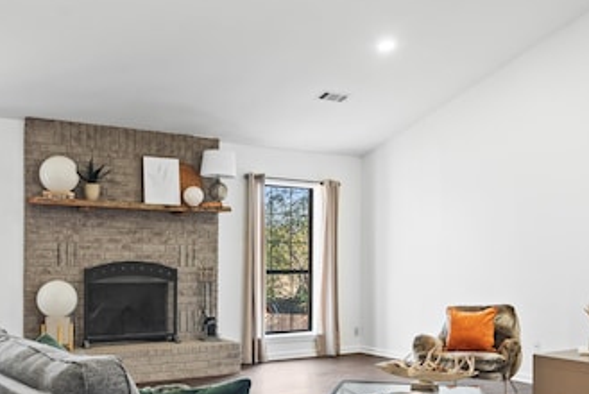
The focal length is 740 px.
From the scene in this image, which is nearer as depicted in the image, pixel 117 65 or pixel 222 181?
pixel 117 65

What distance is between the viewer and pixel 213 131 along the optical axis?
8152mm

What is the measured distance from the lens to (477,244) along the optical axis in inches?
305

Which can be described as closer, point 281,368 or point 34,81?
point 34,81

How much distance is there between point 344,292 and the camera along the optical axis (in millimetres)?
9263

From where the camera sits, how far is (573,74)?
685cm

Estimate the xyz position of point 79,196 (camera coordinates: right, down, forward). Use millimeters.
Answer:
(-2107, 2, 7434)

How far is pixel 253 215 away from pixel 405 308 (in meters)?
2.12

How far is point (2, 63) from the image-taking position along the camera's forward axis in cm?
619

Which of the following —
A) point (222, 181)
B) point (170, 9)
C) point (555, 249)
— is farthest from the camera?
point (222, 181)

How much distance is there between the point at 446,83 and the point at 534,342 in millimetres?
2804

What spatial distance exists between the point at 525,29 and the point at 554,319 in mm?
2735

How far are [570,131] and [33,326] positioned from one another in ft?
17.8

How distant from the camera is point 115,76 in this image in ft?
21.9

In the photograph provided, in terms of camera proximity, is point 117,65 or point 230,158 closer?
point 117,65

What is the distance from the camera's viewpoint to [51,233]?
7.30m

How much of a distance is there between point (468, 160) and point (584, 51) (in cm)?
171

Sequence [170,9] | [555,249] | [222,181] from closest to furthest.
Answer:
[170,9]
[555,249]
[222,181]

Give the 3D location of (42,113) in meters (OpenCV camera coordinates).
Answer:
(-2.38, -0.78, 7.23)

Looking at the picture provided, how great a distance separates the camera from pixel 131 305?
7.63 metres

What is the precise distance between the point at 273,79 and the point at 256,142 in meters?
1.59

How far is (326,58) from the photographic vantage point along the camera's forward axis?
6822 mm

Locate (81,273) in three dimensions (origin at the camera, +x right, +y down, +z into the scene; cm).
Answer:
(-210, 76, 742)
